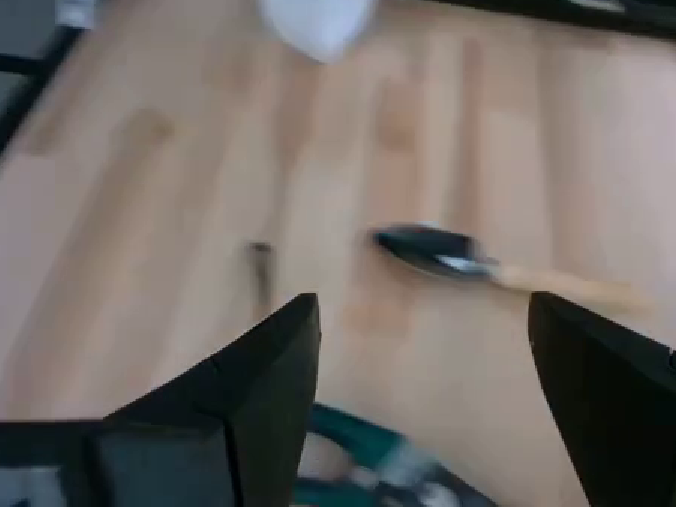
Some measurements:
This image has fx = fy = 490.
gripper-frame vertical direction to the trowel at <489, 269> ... down
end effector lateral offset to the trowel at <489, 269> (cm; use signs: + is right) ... +5
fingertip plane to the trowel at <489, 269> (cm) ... 18
